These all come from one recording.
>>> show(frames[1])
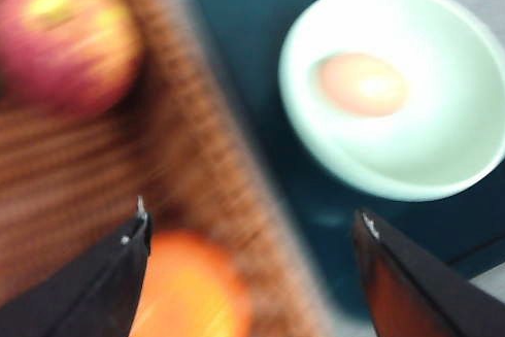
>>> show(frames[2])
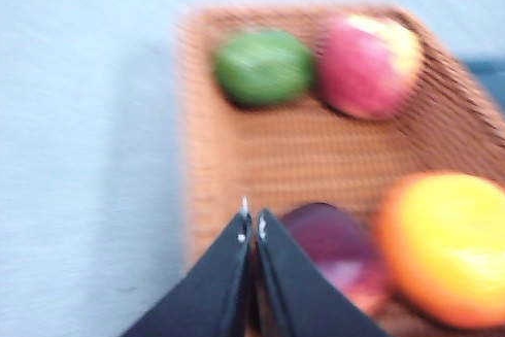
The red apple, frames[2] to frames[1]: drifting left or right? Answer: Left
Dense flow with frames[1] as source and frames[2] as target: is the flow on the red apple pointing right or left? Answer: Right
